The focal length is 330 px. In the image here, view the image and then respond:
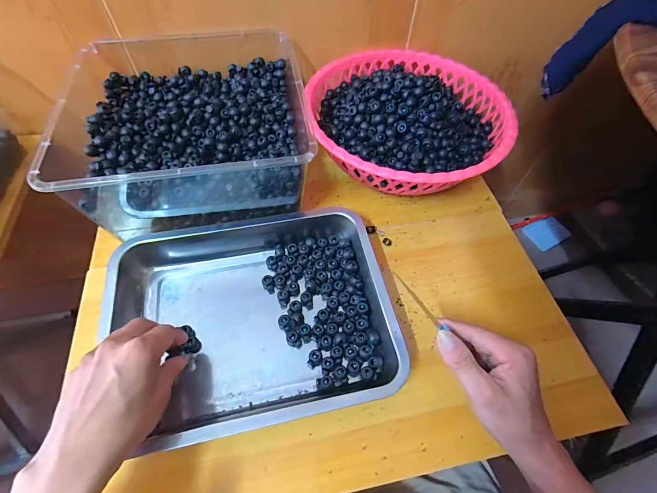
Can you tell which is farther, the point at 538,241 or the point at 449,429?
the point at 538,241

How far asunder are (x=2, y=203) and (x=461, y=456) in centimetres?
69.3

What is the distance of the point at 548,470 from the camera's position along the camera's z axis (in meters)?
0.277

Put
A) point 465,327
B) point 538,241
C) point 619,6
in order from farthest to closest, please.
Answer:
point 538,241, point 619,6, point 465,327

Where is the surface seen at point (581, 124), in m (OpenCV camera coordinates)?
(0.602, -0.291, 0.796)

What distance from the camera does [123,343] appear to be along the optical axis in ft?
0.918

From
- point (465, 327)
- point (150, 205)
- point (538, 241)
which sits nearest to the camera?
point (465, 327)

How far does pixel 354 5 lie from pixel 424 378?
53.5 cm

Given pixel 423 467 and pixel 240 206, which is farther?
pixel 240 206

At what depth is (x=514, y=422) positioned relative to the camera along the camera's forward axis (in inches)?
11.16

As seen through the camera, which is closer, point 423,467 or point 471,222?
point 423,467

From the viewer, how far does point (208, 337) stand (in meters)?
0.400

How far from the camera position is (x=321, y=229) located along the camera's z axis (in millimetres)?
477

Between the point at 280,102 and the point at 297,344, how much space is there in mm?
342

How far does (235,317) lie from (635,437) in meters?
1.091

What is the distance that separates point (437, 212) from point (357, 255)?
0.165 m

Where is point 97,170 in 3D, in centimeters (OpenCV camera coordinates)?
(-29.1, -9.6, 42.1)

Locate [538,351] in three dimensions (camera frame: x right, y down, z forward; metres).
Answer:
(0.259, 0.129, 0.412)

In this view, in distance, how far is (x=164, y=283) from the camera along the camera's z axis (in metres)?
0.429

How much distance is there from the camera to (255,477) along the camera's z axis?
1.073 ft

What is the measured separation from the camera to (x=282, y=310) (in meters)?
0.417

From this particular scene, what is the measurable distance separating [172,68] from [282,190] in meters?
0.298

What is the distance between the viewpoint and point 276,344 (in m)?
0.396
